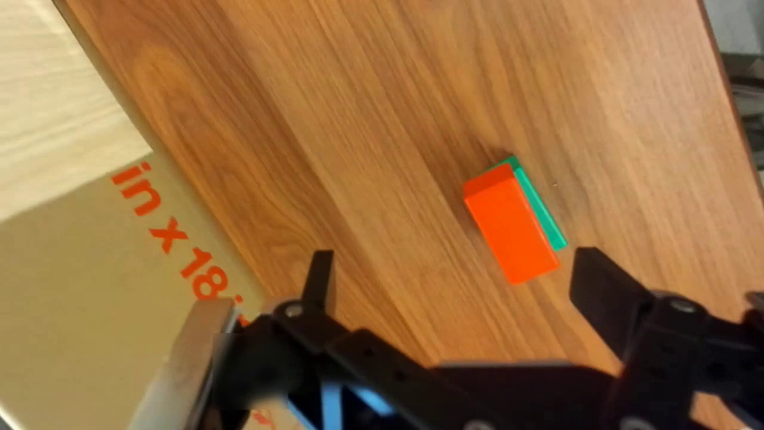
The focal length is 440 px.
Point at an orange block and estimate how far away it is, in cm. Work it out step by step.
Pixel: (513, 229)
Edge pixels: (482, 173), (535, 276)
Size in the image = √((535 - 482)² + (276 - 173)²) = 116 px
True size ≈ 7.2 cm
Distance from the camera = focal length · true size / size in the image = 440 · 7.2 / 116 = 27.3 cm
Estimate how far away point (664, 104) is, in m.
0.27
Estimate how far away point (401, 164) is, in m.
0.32
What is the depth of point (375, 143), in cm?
31.6
